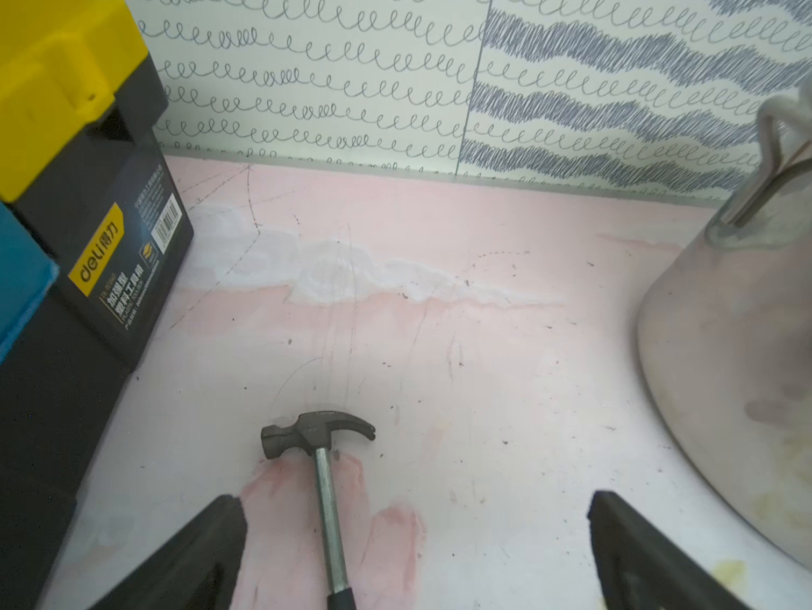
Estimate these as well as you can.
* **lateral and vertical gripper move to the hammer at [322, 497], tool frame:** 2in to the left, then 3in down
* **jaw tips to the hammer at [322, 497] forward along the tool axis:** 3in
